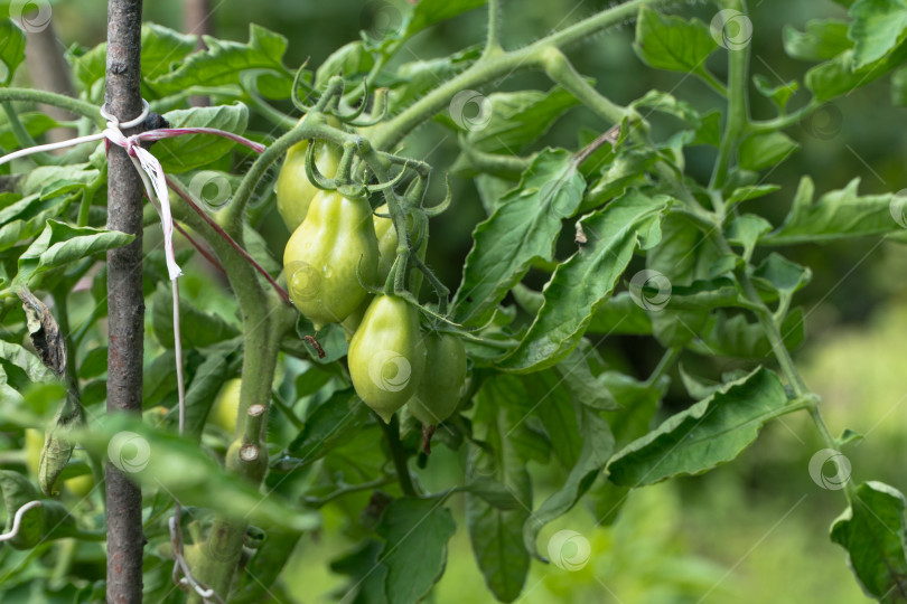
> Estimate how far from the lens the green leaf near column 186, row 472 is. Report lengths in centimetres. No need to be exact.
44 cm.
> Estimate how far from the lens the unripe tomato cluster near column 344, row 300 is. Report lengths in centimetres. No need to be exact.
61 cm.
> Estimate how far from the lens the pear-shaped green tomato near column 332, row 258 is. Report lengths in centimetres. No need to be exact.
60 cm.
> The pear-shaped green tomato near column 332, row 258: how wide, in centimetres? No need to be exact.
4 cm.
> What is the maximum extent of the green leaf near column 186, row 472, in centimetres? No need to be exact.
8 cm.
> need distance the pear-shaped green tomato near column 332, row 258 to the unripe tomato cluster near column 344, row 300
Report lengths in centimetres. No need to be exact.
2 cm.
